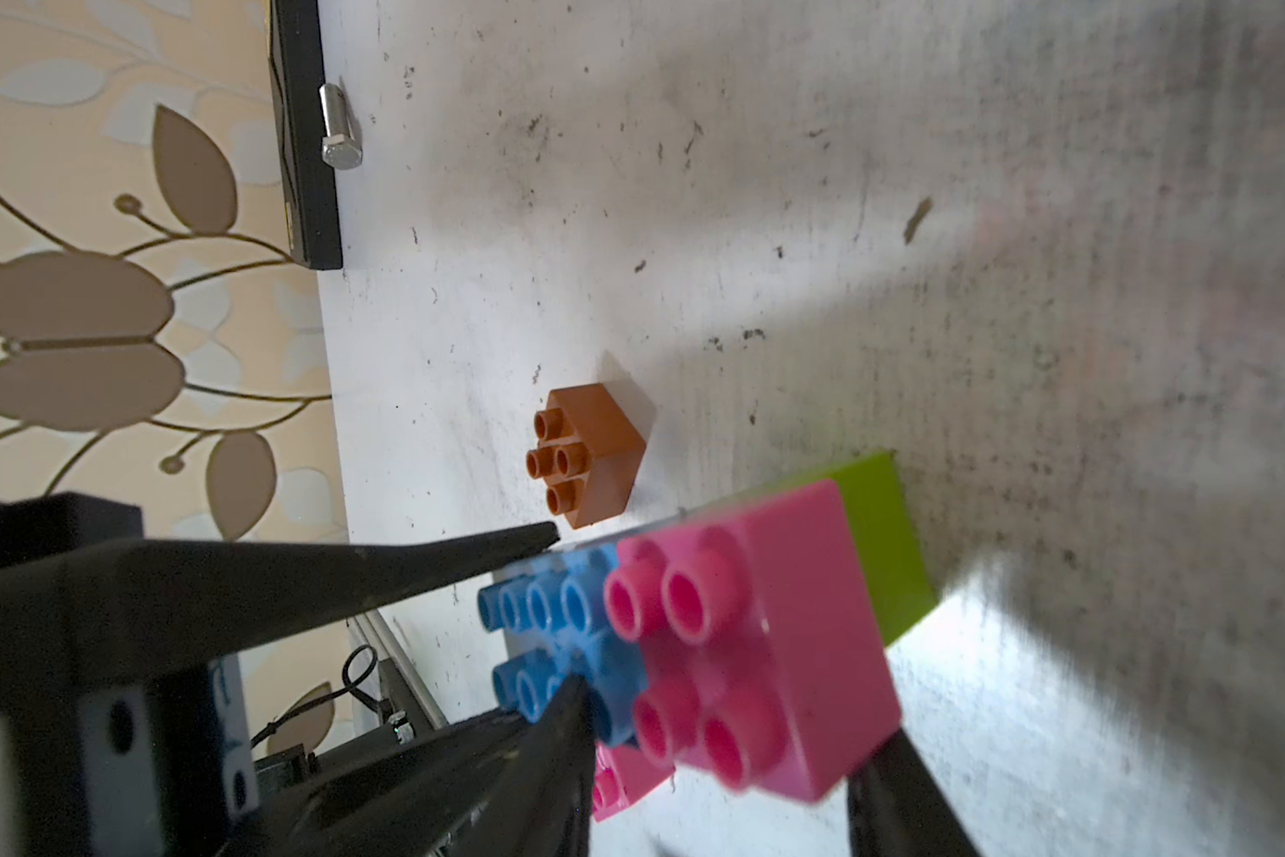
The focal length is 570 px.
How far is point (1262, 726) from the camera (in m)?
0.079
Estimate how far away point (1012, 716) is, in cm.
10.4
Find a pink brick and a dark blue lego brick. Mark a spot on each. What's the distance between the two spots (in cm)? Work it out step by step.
Pink brick: pixel (767, 701), depth ≈ 7.1 cm
Dark blue lego brick: pixel (547, 605), depth ≈ 10.4 cm
Difference in the image plane ≈ 3.8 cm
Depth difference = 10.4 − 7.1 = 3.3 cm
Straight-line distance = √(difference in the image plane² + depth difference²) = √(3.8² + 3.3²) = 5.0 cm
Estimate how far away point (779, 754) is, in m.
0.070
